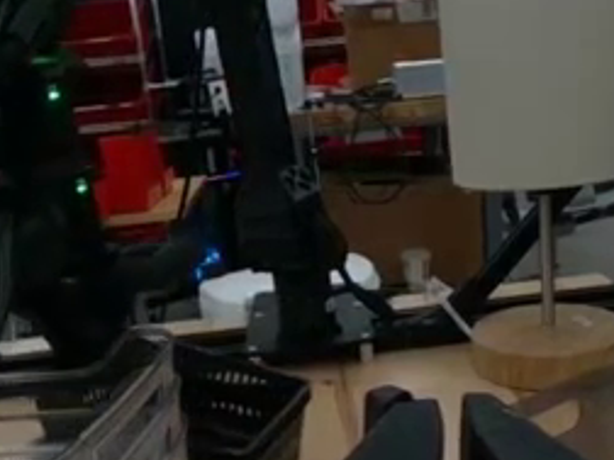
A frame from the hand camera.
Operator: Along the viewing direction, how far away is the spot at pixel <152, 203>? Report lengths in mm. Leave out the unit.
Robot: 2344
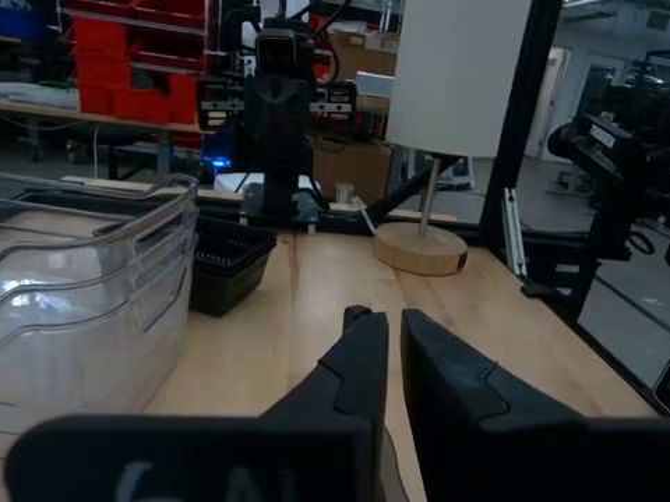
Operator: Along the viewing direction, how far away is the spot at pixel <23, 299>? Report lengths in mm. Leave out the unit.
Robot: 248
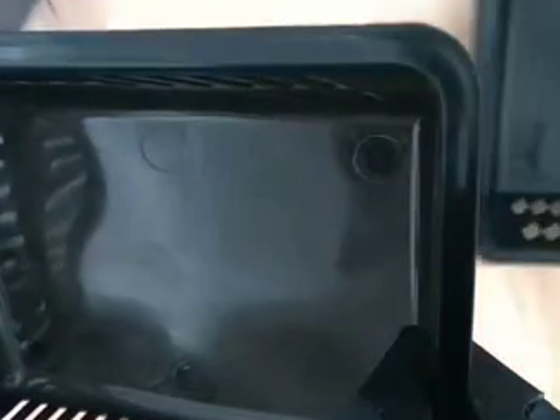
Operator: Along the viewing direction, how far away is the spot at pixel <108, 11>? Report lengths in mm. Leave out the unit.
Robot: 237
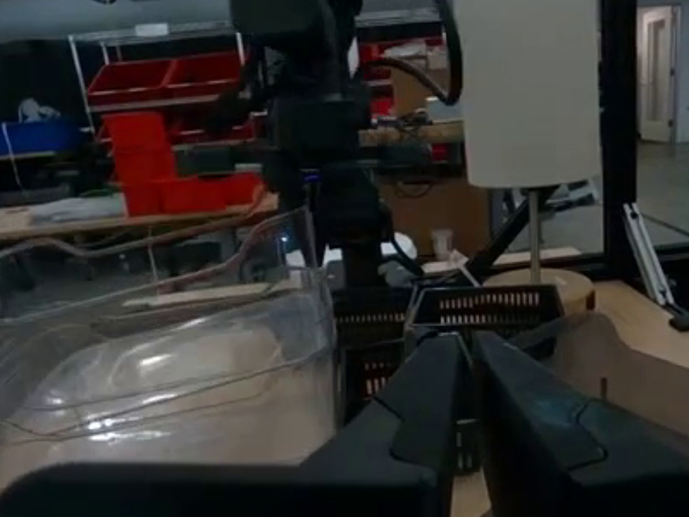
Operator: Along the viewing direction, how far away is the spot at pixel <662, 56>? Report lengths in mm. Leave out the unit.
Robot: 4364
